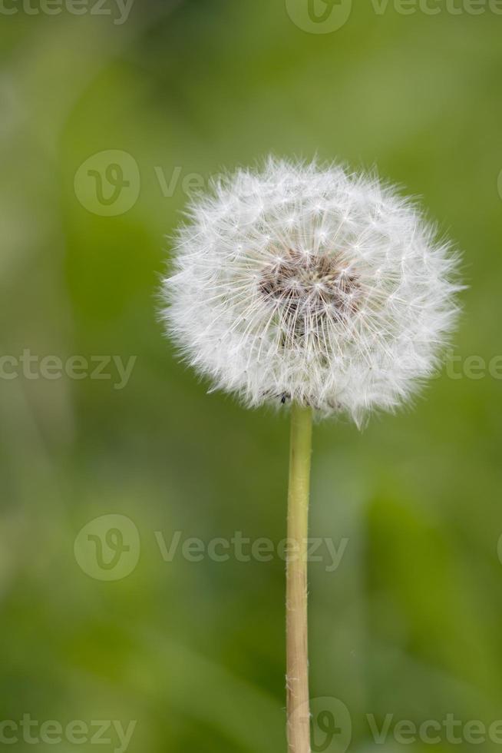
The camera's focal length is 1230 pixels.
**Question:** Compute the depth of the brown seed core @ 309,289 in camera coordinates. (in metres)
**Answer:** about 0.173 m

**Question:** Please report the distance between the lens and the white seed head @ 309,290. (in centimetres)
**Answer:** about 17.3 cm

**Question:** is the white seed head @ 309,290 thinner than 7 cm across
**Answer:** yes

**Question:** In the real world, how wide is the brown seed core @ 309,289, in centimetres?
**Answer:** about 1.4 cm

